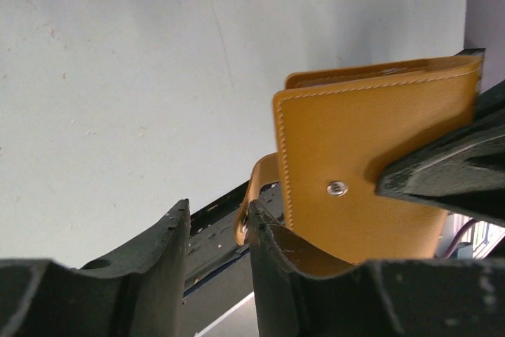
- Horizontal alignment with the orange leather at (360, 115) requires moving which way, left or right?
A) right
B) left
- A
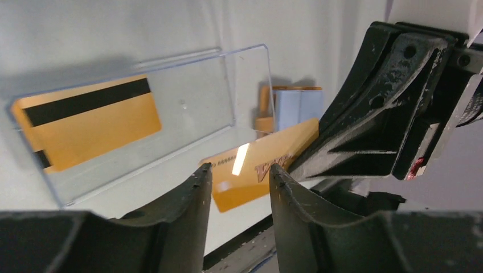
- Horizontal alignment with the golden rectangular credit card at (79, 121) requires moving which way, left or right?
A) left
B) right
- A
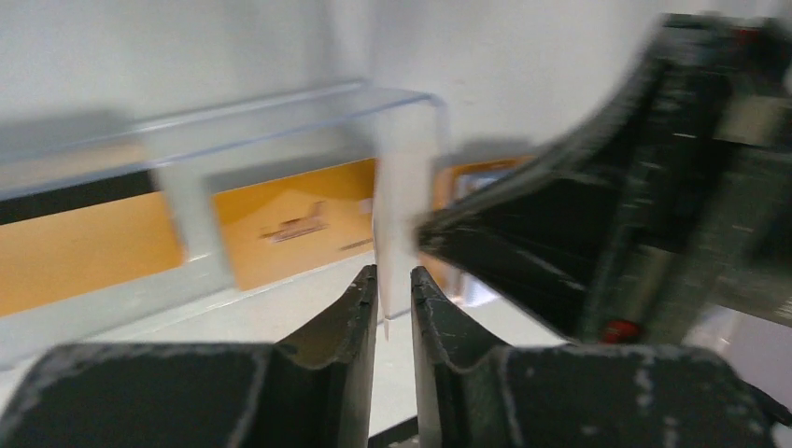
- Horizontal alignment with the golden rectangular credit card at (295, 218) requires moving which way, left or right?
A) left
B) right
- A
